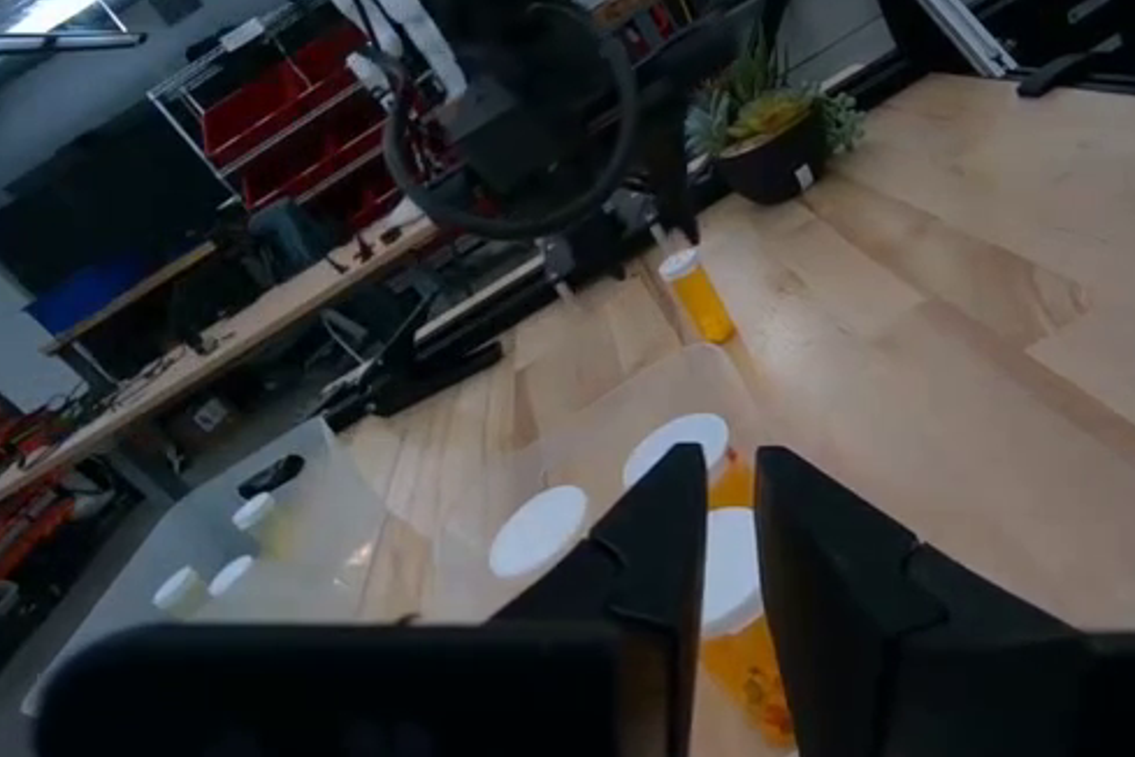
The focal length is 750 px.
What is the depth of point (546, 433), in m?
0.518
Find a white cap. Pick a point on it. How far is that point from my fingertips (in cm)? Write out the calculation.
Where the fingertips would meet: at (744, 488), depth: about 11.0 cm
White cap: at (537, 537), depth: about 28.7 cm
Forward = object depth - fingertip depth = 28.7 - 11.0 = 17.7 cm
Right of the fingertips: about -6.3 cm
Down from the fingertips: about 5.0 cm
Straight-line distance = sqrt(forward^2 + right^2 + down^2) = sqrt(17.7^2 + (-6.3)^2 + 5.0^2) = 19.4 cm
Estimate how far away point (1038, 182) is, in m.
0.455
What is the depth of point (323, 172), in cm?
346.8
